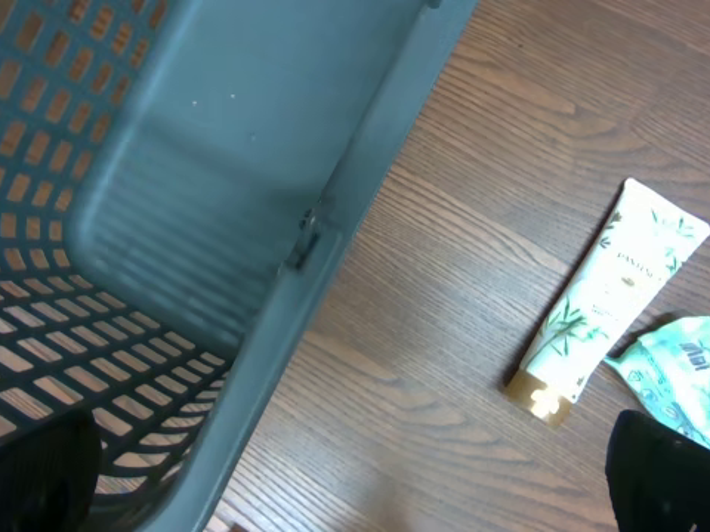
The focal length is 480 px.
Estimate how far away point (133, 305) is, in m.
0.45
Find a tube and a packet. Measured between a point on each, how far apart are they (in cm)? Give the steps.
Tube: at (651, 235), depth ≈ 39.0 cm
Packet: at (667, 367), depth ≈ 37.6 cm
Offset in the image plane ≈ 10.5 cm
Depth offset = 39.0 − 37.6 = 1.4 cm
Total distance = √(offset in the image plane² + depth offset²) = √(10.5² + 1.4²) = 10.6 cm
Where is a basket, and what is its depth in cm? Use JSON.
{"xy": [135, 147], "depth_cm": 46.4}
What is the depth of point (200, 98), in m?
0.46
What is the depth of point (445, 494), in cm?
42.2
